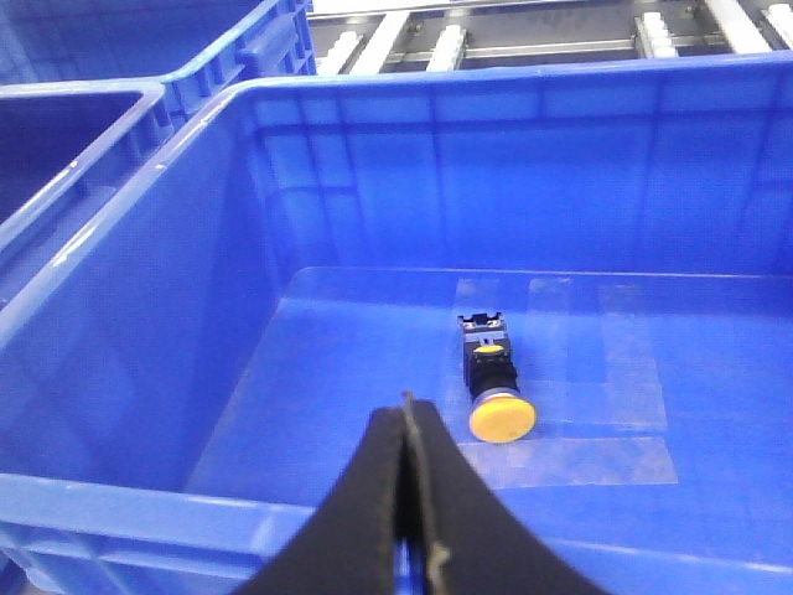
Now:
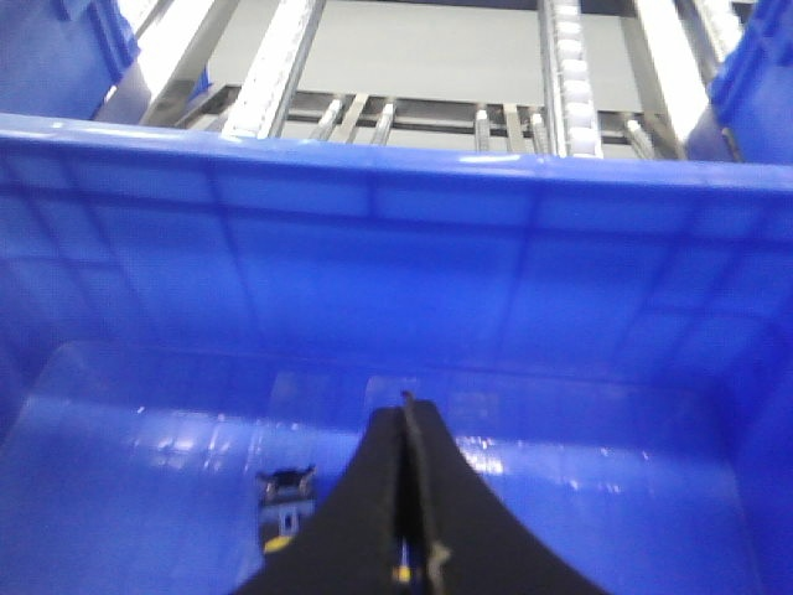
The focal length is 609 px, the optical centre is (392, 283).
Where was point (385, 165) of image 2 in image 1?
[551, 74]
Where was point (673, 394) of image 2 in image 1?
[792, 280]
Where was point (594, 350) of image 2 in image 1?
[717, 236]
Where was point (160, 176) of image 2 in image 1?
[398, 103]
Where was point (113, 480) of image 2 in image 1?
[347, 342]
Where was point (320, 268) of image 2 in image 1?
[498, 172]
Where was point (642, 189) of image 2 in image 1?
[737, 69]
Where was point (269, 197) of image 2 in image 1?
[468, 111]
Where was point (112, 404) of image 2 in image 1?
[340, 301]
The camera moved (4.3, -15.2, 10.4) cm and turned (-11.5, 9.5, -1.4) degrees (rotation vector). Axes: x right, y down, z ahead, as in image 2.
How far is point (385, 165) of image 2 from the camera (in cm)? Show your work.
In image 1: (551, 74)
Lens distortion: small
Without the rotation = (551, 74) rotated by (11.5, -9.5, 1.4) degrees = (463, -63)
Shift in y = -63 − 165 = -228 px
Pixels from centre = -63 − 283 = -346 px
Depth = (focal length × move down − pixels from centre × move ahead) ÷ shift = (609 × (-15.2) − (-346) × 10.4) ÷ (-228) = (-9256.8 − (-3598.4)) ÷ (-228) = -5658.4 ÷ (-228) = 24.8 cm
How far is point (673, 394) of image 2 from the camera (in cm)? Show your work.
In image 1: (792, 280)
Lens distortion: small
Without the rotation = (792, 280) rotated by (11.5, -9.5, 1.4) degrees = (668, 170)
Shift in y = 170 − 394 = -224 px
Pixels from centre = 170 − 283 = -113 px
Depth = (focal length × move down − pixels from centre × move ahead) ÷ shift = (609 × (-15.2) − (-113) × 10.4) ÷ (-224) = (-9256.8 − (-1175.2)) ÷ (-224) = -8081.6 ÷ (-224) = 36.1 cm
